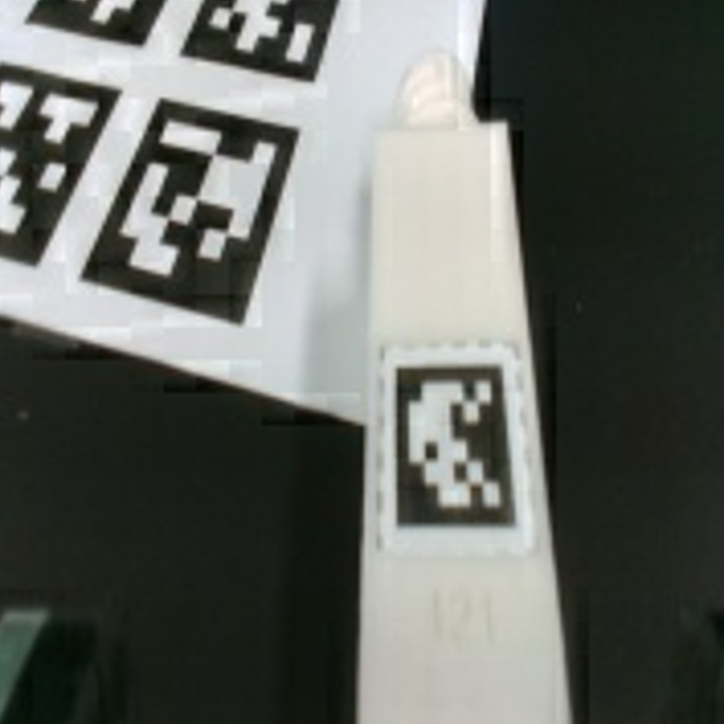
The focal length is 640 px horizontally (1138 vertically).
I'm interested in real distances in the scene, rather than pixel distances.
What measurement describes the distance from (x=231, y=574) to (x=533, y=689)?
2.71 inches

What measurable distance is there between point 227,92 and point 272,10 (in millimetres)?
30

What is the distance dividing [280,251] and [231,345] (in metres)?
0.022

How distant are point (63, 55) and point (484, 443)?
17.8 centimetres

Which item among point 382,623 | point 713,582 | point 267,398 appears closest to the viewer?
point 382,623

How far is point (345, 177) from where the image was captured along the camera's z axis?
0.187m

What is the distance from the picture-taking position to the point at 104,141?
0.658 feet

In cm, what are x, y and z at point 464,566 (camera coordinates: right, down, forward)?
(1.6, 1.8, 10.2)

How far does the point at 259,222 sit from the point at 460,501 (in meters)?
0.094

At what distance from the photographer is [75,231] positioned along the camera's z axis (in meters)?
0.185

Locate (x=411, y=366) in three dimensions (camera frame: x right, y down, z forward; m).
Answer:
(0.009, 0.000, 0.119)

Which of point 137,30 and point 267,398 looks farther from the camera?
point 137,30

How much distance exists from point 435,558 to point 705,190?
0.389 feet

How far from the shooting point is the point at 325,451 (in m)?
0.149

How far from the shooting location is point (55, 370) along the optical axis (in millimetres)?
164

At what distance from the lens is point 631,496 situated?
140 mm

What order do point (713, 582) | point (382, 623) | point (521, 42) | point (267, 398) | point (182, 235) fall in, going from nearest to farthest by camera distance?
point (382, 623) < point (713, 582) < point (267, 398) < point (182, 235) < point (521, 42)

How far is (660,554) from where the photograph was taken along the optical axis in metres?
0.134

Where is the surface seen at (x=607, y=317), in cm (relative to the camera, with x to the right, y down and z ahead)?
(6.1, -0.6, 16.0)

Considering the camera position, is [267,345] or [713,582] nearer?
[713,582]

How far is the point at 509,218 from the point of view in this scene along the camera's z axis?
0.132 m

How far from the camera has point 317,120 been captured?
0.653 feet

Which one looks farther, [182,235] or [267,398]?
[182,235]
